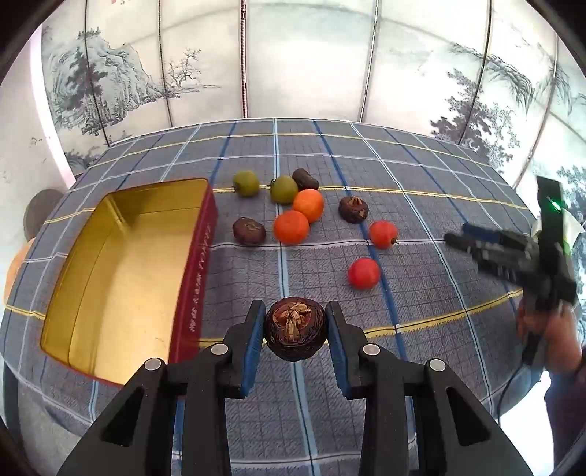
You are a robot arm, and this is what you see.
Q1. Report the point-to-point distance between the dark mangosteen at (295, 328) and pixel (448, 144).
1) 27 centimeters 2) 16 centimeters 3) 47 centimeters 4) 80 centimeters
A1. 4

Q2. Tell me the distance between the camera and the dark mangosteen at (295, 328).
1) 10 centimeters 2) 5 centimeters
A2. 1

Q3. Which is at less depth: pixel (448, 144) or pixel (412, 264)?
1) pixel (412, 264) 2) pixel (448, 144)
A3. 1

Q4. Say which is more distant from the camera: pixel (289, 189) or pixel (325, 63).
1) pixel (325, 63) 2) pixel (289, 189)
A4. 1

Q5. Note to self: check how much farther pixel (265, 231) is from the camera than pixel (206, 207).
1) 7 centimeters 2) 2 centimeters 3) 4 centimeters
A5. 3

